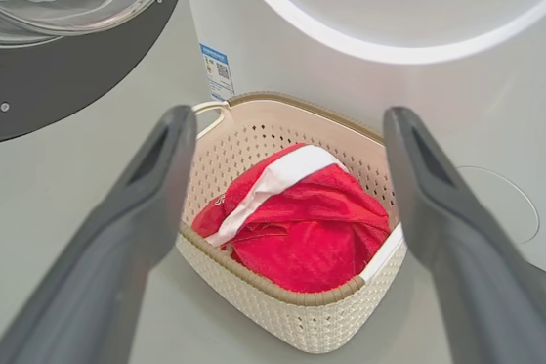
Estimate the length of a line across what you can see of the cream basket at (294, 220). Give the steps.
Physical span ≈ 26.0 cm
Edge pixels: (279, 338), (309, 105)
Span in the image = √((309 - 279)² + (338 - 105)²) = 235 px
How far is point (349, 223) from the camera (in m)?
0.486
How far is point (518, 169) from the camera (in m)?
0.468
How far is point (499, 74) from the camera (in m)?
0.429
